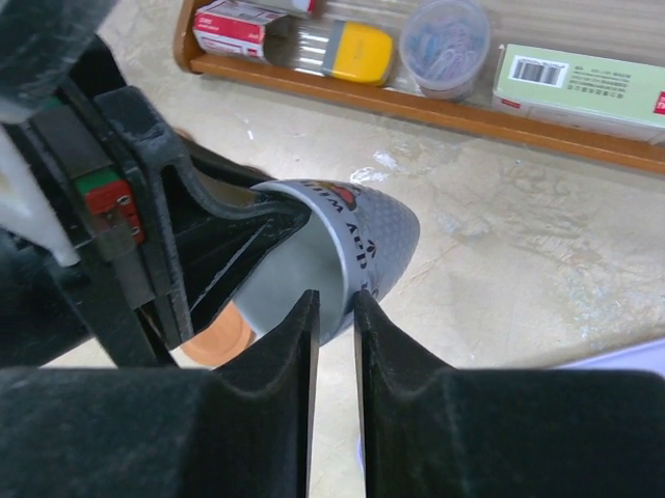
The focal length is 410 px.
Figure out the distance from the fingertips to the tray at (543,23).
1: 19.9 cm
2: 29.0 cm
2
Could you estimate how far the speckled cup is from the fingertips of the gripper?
2.1 cm.
